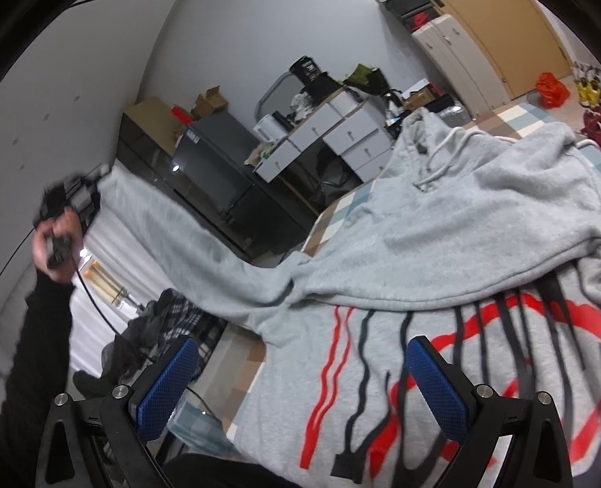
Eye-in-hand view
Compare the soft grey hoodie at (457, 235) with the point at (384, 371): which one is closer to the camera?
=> The point at (384, 371)
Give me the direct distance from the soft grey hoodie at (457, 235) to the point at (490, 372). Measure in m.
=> 0.167 m
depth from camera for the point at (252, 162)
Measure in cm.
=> 185.7 cm
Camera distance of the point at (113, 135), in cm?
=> 206.1 cm
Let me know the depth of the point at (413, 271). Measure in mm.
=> 273 mm
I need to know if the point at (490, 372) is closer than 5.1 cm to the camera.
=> No
